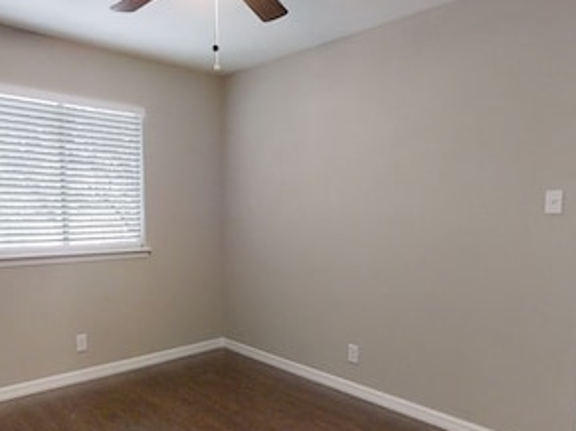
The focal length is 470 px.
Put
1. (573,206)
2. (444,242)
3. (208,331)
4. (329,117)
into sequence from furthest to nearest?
1. (208,331)
2. (329,117)
3. (444,242)
4. (573,206)

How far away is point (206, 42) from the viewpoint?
3.39 m

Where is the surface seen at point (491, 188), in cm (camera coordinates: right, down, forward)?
(108, -13, 272)

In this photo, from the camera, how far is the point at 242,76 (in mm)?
4128

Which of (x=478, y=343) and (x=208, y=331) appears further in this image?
(x=208, y=331)

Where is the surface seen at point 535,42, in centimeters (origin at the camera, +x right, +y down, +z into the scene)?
(120, -84, 258)

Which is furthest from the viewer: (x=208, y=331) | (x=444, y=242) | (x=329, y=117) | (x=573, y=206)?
(x=208, y=331)

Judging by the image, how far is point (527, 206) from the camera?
2597 mm

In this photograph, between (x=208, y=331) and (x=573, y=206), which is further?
(x=208, y=331)

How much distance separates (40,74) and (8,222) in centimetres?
103

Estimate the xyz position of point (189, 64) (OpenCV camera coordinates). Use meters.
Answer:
(-0.85, -1.24, 3.94)

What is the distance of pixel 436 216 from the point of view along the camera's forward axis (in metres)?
2.94

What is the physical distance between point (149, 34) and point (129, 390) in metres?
2.50

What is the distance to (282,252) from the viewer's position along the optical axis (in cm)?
384

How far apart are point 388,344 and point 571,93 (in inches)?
67.8

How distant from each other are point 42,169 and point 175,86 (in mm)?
1334

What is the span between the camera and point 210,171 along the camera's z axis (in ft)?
13.9

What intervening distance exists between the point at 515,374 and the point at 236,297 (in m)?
2.35

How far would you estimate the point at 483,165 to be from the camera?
275 cm

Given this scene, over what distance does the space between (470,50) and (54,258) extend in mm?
2952

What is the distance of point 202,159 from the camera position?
4.17 meters

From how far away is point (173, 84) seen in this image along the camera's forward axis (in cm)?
395
